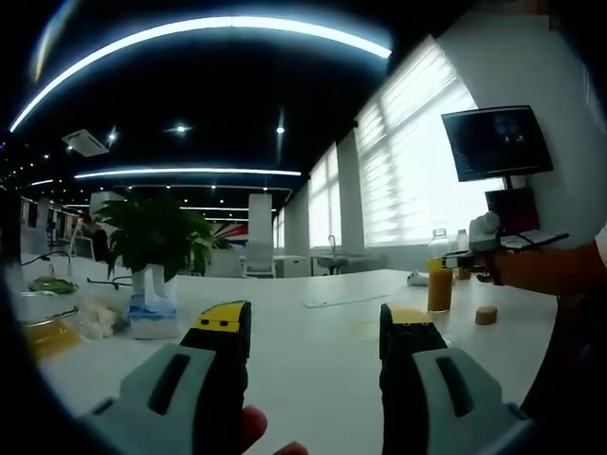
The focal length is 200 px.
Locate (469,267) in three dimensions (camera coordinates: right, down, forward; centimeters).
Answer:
(34.6, 10.6, 32.2)

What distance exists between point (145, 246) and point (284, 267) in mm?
2929

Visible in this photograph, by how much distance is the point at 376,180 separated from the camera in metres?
2.350

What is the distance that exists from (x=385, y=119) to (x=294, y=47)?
1424 millimetres

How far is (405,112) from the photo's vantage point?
1.772m

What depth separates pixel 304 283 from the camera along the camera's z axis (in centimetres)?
102.8

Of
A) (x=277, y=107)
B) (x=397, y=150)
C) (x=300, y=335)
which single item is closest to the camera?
(x=300, y=335)

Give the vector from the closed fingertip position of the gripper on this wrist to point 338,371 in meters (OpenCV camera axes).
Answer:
(0.043, 0.172, 0.104)

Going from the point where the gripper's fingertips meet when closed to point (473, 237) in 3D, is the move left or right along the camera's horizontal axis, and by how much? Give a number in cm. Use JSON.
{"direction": "right", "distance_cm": 34.8}

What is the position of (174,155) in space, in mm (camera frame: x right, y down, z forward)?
(-2882, -1339, 3422)

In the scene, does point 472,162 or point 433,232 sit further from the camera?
point 472,162

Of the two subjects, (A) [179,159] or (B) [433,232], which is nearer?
(B) [433,232]

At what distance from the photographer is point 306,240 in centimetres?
492.1

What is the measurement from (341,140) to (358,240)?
5.755 feet

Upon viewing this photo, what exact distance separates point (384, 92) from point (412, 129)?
791 millimetres

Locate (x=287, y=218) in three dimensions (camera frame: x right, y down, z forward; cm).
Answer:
(-63.5, -0.7, 571.0)

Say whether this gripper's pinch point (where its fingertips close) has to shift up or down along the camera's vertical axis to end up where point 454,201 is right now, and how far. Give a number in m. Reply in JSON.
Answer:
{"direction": "up", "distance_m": 0.187}

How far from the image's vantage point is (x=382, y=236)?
2.194 metres

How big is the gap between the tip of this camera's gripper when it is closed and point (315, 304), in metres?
0.553

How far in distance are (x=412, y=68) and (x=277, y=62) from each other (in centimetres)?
160.3

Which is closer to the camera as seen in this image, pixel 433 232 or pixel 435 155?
pixel 433 232

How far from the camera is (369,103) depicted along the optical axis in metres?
2.431

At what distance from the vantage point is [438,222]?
1445 mm

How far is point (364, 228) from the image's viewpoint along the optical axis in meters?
2.563

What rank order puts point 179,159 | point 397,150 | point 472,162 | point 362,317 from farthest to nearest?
point 179,159 → point 397,150 → point 472,162 → point 362,317

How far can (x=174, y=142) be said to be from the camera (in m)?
3.022

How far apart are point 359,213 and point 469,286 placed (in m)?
2.168
